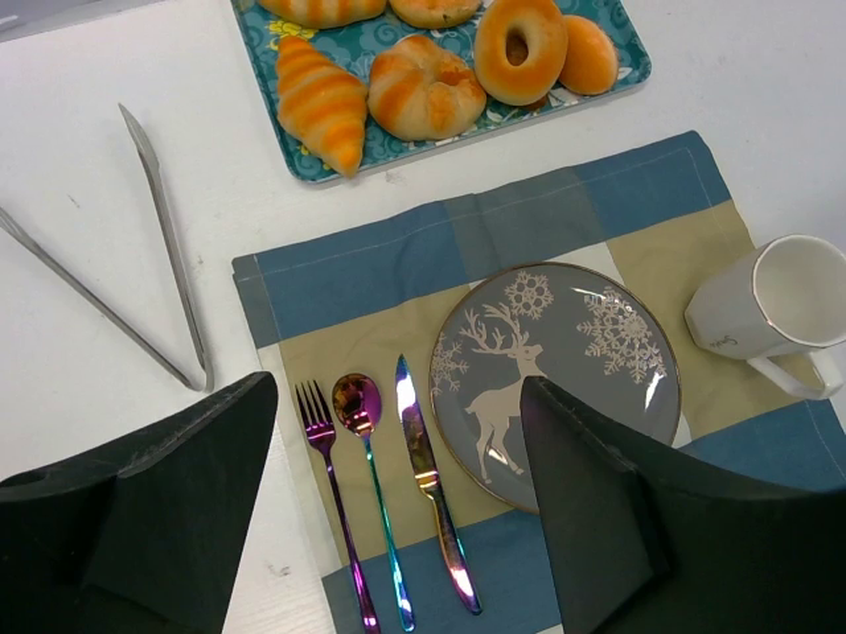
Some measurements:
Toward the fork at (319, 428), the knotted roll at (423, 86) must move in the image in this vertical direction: down.
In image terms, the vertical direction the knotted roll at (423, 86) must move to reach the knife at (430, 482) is down.
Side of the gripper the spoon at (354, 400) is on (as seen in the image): left
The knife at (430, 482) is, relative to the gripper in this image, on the right.
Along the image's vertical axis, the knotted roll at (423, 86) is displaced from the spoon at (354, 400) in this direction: up.
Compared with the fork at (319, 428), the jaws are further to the right in the image.
